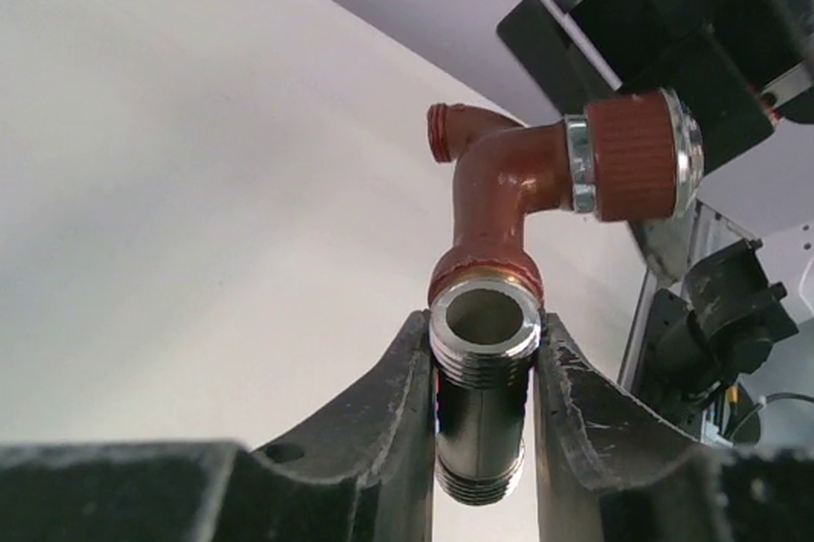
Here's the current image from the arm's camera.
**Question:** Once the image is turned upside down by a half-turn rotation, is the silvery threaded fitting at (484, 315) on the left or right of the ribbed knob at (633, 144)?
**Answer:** right

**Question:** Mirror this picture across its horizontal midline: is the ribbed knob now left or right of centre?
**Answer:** right

